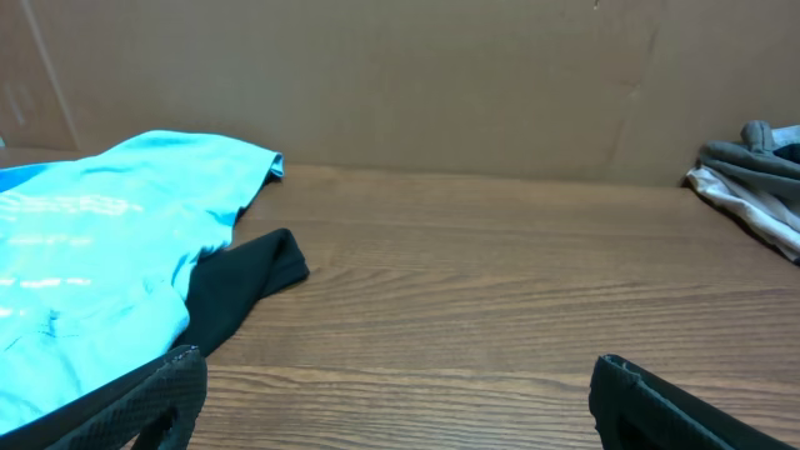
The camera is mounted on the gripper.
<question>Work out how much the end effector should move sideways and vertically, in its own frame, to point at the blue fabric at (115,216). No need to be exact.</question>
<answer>left by 29 cm and down by 10 cm</answer>
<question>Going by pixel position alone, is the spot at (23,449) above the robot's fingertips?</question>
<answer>no</answer>
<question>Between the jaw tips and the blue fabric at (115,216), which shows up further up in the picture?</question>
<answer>the blue fabric at (115,216)</answer>
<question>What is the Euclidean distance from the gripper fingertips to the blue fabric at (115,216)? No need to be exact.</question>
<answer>42 cm</answer>
